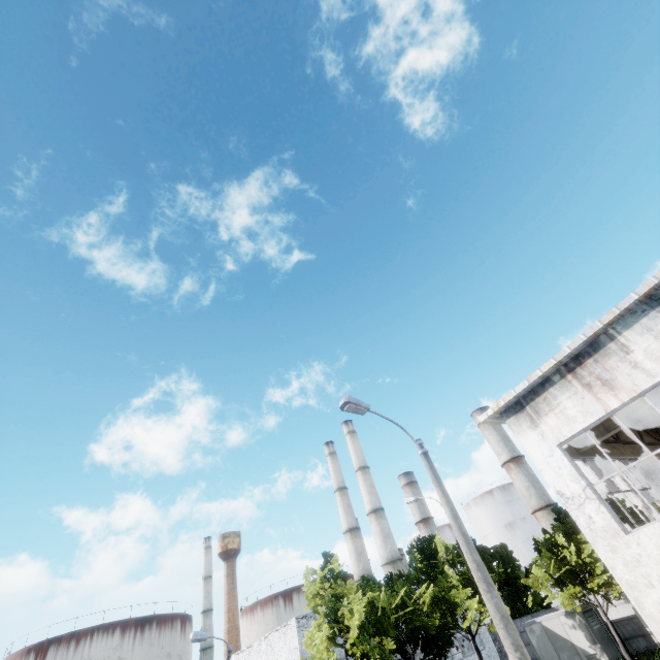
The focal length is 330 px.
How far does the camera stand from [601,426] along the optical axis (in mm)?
12180

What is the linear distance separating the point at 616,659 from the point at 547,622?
413 cm

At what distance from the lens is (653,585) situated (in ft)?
27.3

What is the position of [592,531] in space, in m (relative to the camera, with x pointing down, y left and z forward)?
(5.84, -7.61, 9.56)

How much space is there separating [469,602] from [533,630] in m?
9.62

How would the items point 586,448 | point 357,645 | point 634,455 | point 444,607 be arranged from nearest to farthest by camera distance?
point 586,448 < point 634,455 < point 357,645 < point 444,607

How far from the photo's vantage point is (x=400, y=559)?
140ft

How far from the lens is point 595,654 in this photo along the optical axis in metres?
23.2

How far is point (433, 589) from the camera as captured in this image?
71.2 feet

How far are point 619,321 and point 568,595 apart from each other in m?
25.0

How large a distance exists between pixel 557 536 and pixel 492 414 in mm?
23271

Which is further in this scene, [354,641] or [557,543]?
[557,543]

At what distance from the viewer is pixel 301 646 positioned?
2278 centimetres

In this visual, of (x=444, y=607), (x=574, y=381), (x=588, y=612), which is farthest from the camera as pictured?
(x=588, y=612)

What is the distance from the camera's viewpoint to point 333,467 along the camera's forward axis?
57.1 metres

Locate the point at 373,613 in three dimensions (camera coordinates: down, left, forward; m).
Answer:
(17.46, -2.70, 20.36)

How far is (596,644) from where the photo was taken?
2325 centimetres

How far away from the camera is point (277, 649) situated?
24922 mm

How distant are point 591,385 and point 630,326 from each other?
2033mm

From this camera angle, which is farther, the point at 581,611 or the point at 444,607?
the point at 581,611

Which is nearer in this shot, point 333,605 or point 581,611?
point 333,605

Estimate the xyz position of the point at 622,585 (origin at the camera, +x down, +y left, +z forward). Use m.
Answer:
(6.82, -7.81, 8.82)

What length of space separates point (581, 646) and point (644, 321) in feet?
94.6
